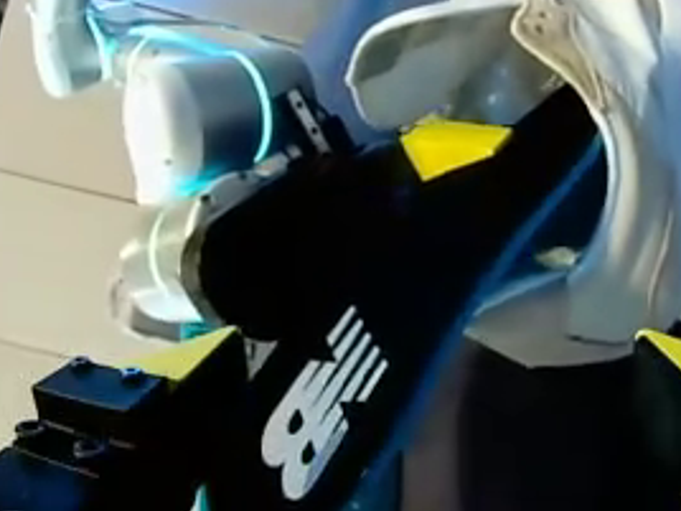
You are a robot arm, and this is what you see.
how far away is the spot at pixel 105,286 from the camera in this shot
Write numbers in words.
Two hundred twenty-seven centimetres
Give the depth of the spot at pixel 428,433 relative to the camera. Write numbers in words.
Forty-three centimetres
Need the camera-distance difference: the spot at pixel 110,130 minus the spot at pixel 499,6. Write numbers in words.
One hundred ninety-two centimetres
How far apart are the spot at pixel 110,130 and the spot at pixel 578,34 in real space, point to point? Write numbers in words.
Two hundred twenty-six centimetres
